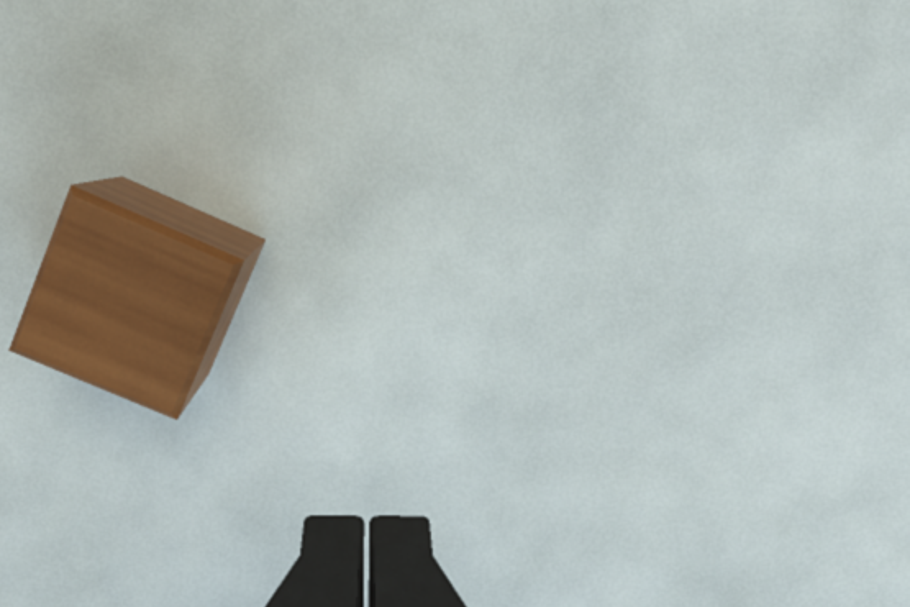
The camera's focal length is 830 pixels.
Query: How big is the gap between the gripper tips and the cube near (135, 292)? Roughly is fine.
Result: 7 centimeters
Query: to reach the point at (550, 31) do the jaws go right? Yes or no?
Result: yes
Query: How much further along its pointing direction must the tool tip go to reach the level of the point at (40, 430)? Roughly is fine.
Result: 6 centimeters
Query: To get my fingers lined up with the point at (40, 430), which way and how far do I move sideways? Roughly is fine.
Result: left: 8 centimeters
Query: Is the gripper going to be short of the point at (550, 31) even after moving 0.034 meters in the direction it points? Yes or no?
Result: yes
